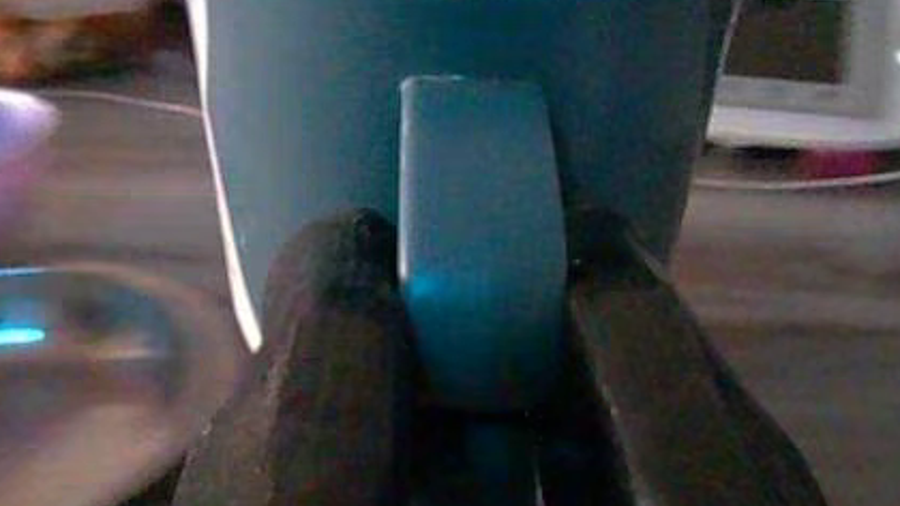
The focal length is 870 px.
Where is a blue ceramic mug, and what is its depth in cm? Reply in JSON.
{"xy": [459, 9], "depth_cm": 8.8}
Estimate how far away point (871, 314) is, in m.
0.308
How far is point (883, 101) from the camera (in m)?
0.402
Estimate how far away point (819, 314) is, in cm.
30.8
